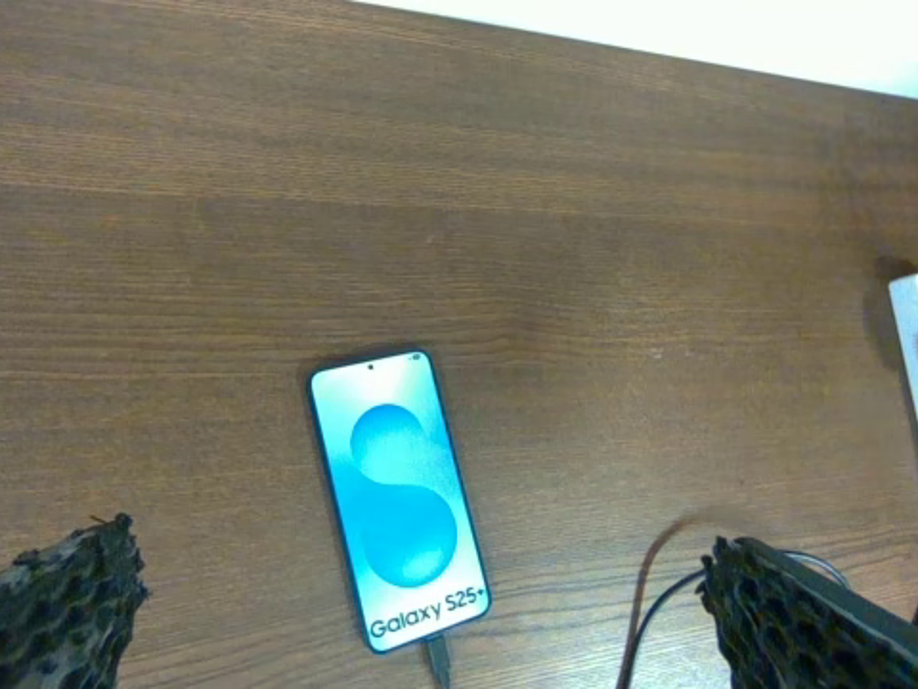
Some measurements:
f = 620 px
1. From this photo, how wide is the phone (millimeters)? Answer in JSON.
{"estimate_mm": 72}
2. How big is the phone along its longest side (millimeters)? Answer in JSON.
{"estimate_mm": 156}
3. Compute the depth of the phone in camera coordinates. Answer in millimeters. Answer in JSON.
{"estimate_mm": 354}
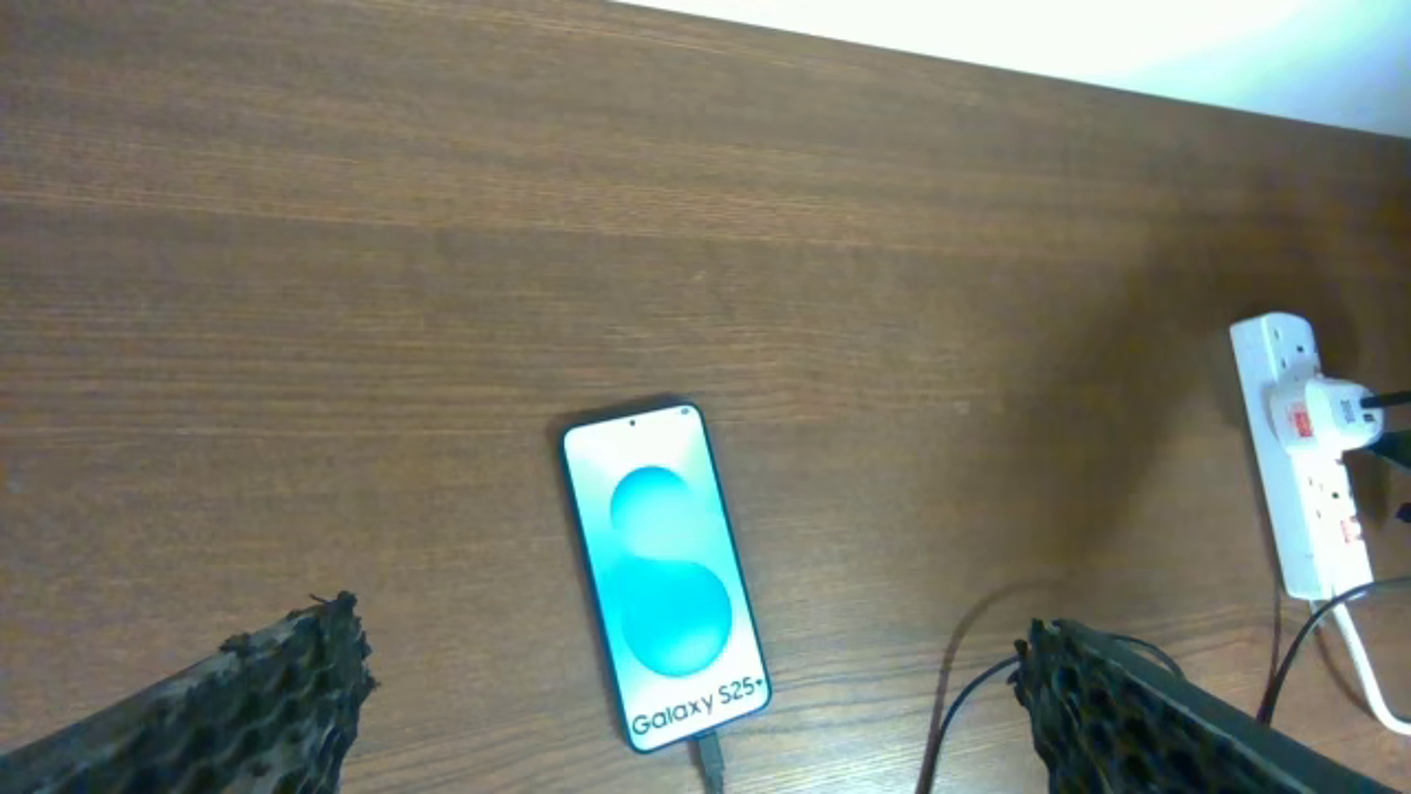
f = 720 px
4. Compute the depth of the phone in camera coordinates. Answer in millimeters. Answer in JSON.
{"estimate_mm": 355}
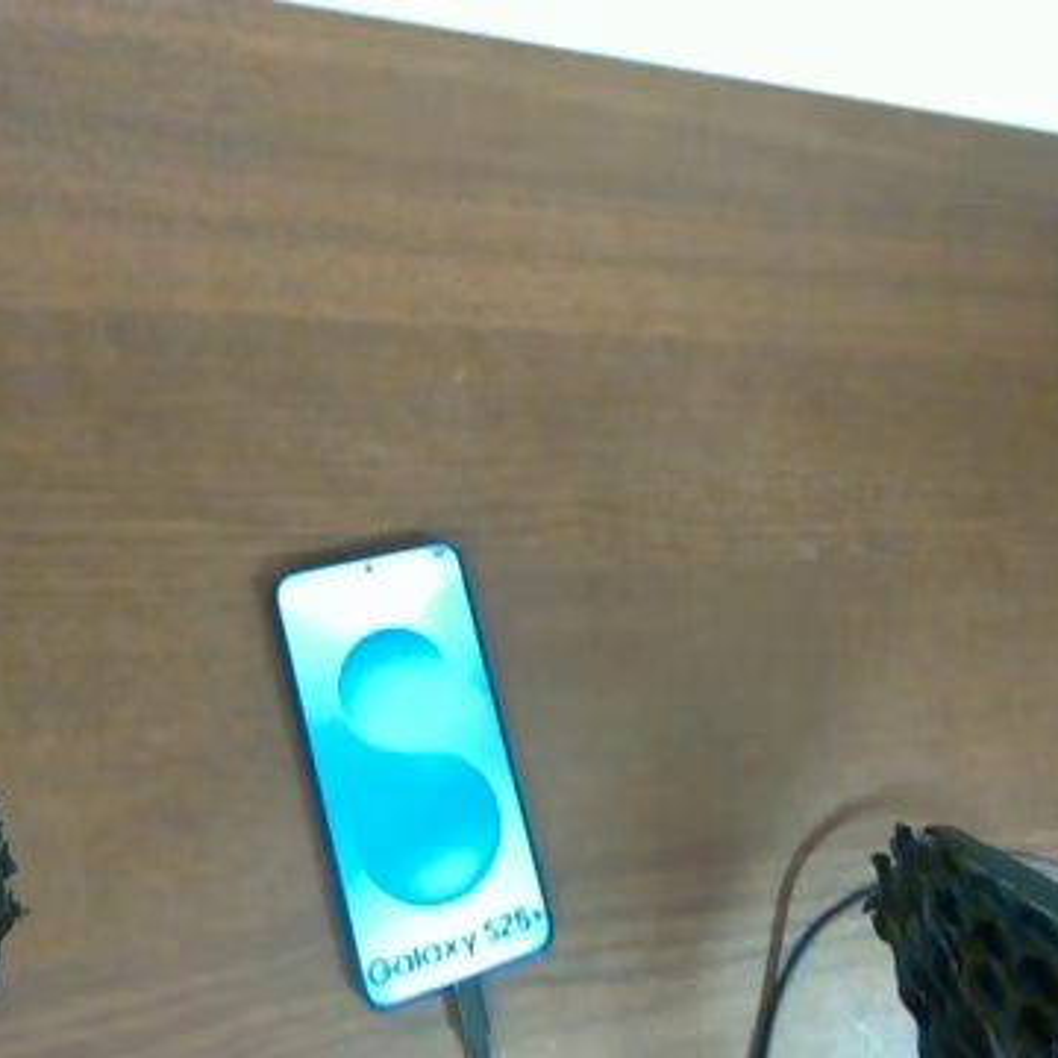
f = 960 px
5. Compute the depth of the phone in camera coordinates. Answer in millimeters. Answer in JSON.
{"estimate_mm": 354}
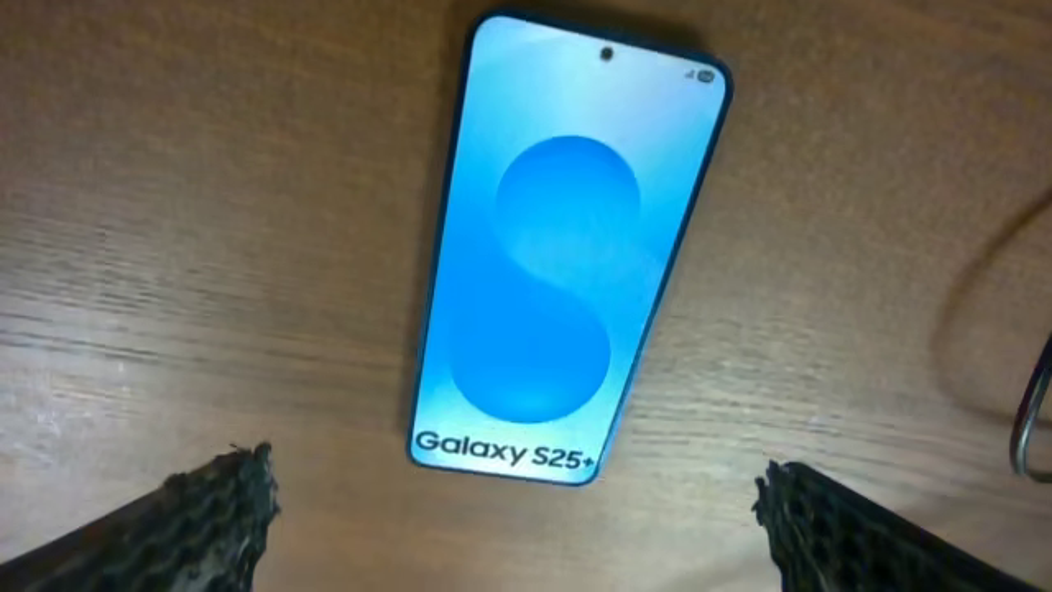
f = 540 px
6. Compute the depth of the phone in camera coordinates. Answer in millimeters. Answer in JSON.
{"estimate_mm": 149}
